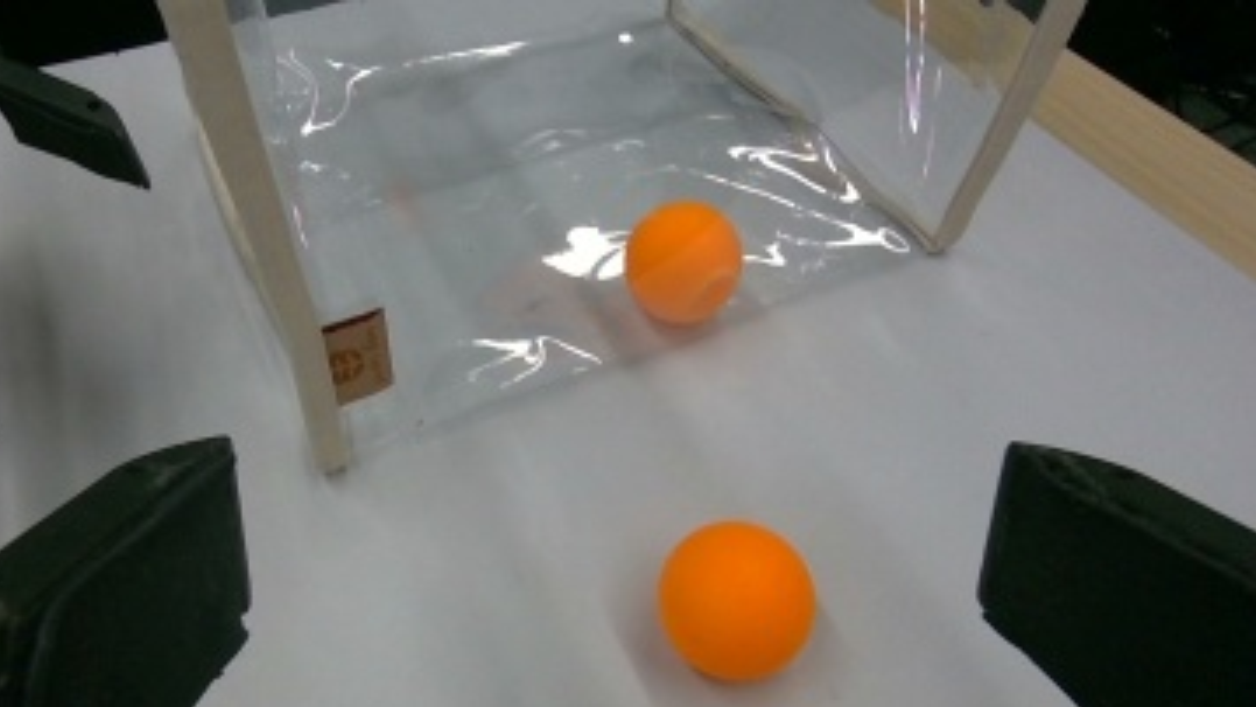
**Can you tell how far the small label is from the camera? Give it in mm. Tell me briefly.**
Approximately 206 mm.

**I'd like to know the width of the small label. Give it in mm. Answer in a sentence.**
It's about 17 mm across.

